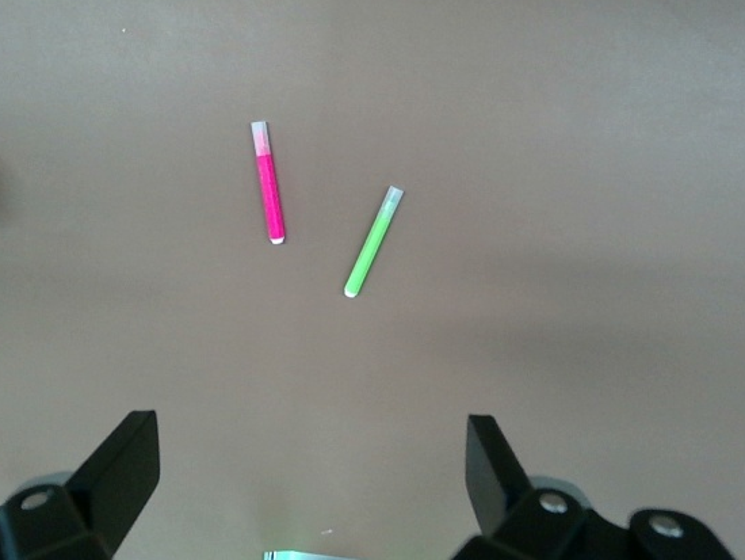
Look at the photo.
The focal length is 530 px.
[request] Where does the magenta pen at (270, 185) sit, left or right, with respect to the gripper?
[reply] left
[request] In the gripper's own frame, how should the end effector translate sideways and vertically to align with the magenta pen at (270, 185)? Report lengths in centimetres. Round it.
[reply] 7 cm to the left; 7 cm up
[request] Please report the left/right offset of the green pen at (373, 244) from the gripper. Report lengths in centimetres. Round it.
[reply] 4 cm to the right
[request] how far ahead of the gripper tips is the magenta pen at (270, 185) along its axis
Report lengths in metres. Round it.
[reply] approx. 0.41 m
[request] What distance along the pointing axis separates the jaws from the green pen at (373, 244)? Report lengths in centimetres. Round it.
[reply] approx. 41 cm
